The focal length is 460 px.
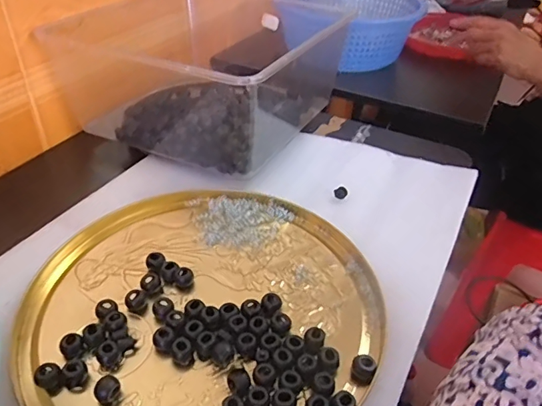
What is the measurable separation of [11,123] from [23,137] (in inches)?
0.92

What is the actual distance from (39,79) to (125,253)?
0.275 meters

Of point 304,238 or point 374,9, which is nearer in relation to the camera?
point 304,238

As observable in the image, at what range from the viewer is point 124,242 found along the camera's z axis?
1.501 ft

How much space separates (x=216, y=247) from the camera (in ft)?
1.487

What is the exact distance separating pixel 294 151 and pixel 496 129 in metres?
0.479

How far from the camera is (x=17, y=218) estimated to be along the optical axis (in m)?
0.557

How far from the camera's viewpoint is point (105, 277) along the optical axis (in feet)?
1.389

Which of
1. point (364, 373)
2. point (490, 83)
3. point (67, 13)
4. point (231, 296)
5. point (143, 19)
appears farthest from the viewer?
point (490, 83)

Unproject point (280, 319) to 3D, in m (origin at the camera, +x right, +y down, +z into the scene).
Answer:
(0.007, 0.094, 0.373)

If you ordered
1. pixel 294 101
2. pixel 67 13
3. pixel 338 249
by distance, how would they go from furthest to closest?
pixel 294 101
pixel 67 13
pixel 338 249

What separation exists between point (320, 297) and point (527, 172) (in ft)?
2.148

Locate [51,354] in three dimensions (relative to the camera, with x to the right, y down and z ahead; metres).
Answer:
(-0.167, 0.115, 0.351)

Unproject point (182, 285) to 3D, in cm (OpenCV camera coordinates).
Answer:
(-7.8, 7.3, 41.1)

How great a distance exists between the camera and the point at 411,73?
0.914m

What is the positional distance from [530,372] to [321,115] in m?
0.532

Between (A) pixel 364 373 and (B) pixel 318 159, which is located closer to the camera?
(A) pixel 364 373

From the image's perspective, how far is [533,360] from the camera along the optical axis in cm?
24.4

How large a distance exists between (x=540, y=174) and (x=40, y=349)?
0.864 metres

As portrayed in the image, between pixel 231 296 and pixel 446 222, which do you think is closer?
pixel 231 296

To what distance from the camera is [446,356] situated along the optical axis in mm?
1203

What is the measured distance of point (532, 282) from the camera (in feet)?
4.554

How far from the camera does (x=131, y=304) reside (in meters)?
0.390
